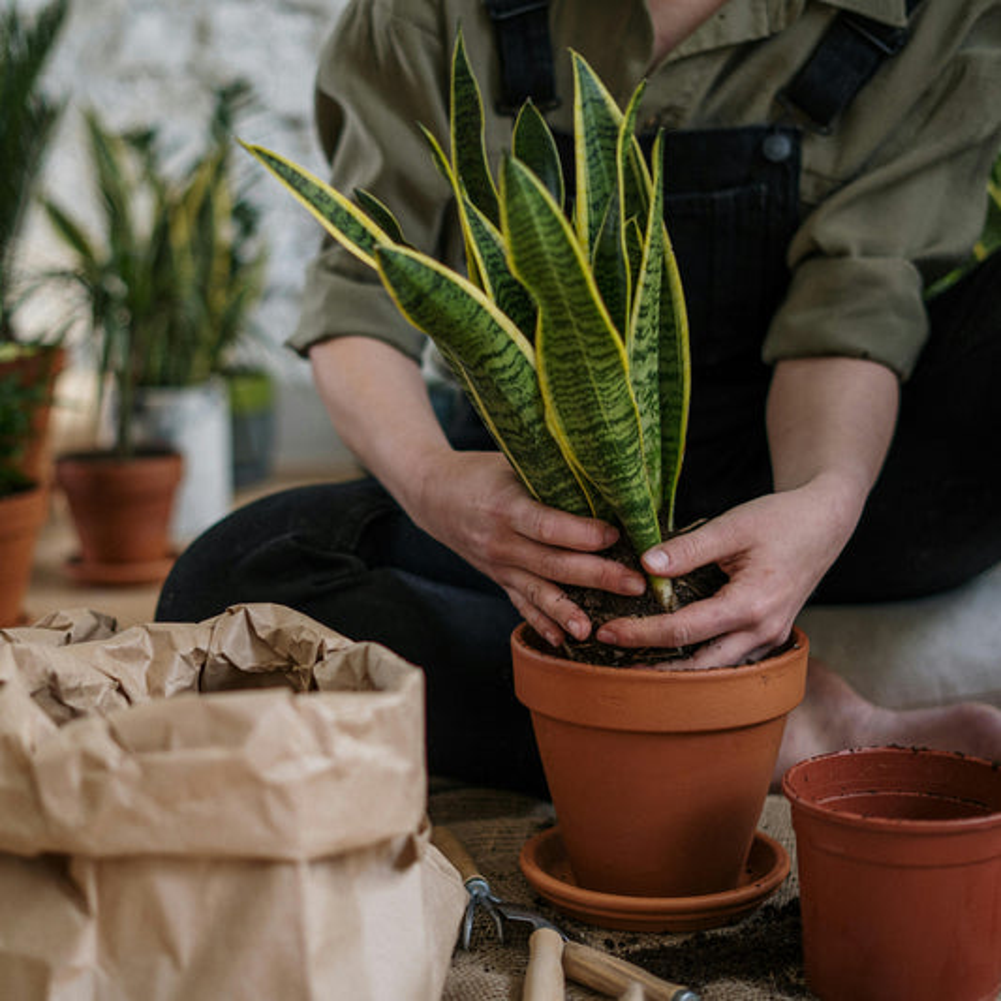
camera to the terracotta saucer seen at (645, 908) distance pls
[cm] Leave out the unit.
109.0

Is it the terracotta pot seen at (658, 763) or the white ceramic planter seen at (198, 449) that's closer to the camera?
terracotta pot

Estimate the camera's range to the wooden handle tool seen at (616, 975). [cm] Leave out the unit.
101.3

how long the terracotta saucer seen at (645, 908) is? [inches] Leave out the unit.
5.6

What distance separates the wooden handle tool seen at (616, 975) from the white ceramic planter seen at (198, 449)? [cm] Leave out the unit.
169.3

